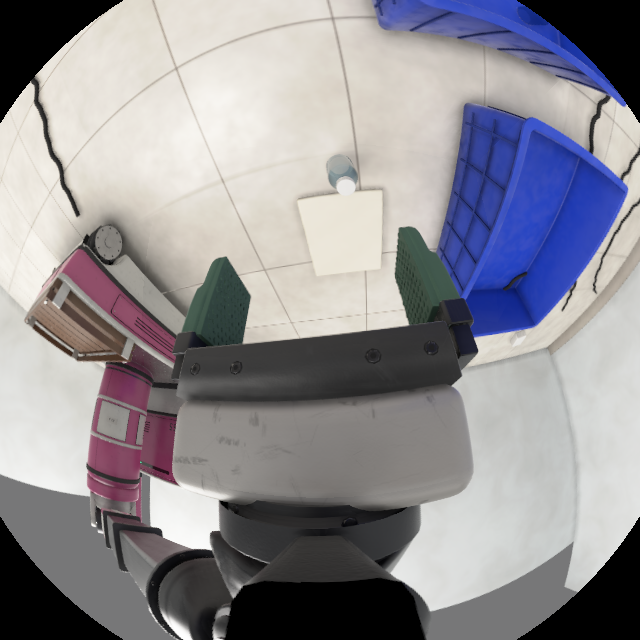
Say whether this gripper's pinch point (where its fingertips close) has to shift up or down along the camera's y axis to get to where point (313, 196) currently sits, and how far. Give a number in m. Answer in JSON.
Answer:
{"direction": "up", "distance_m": 0.246}

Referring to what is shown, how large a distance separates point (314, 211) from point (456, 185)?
34.8 centimetres

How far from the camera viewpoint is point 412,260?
0.093 m

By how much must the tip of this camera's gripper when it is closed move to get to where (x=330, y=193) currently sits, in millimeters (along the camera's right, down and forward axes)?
(27, -253, 328)

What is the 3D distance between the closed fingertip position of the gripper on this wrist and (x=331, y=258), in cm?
50.7

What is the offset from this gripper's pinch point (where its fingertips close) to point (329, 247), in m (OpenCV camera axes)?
(0.028, -0.161, 0.453)

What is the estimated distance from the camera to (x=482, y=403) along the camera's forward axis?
4.293ft

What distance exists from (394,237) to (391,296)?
0.259 meters

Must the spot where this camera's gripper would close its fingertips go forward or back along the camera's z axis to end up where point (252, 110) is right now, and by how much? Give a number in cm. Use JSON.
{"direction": "forward", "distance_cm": 15.9}

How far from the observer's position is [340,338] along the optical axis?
0.068 m

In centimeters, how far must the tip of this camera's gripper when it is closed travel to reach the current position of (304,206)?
41.8

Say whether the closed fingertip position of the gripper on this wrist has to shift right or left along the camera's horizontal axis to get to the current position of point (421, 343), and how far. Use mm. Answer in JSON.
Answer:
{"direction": "right", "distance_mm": 33}

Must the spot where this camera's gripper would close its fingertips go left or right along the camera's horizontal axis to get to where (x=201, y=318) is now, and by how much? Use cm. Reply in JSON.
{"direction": "left", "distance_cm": 5.1}

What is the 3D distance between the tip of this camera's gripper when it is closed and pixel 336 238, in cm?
46.6

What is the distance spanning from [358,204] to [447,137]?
0.885 ft

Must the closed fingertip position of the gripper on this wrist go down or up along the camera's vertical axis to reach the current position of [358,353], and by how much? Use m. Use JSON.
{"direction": "down", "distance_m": 0.042}

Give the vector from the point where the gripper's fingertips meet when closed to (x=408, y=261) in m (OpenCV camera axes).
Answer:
(0.045, 0.005, -0.028)

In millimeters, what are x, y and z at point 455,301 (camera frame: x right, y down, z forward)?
(50, -7, 73)

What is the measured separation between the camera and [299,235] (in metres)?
0.559

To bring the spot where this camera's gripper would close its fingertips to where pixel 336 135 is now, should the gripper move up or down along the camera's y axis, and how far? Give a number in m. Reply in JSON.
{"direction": "up", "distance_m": 0.333}
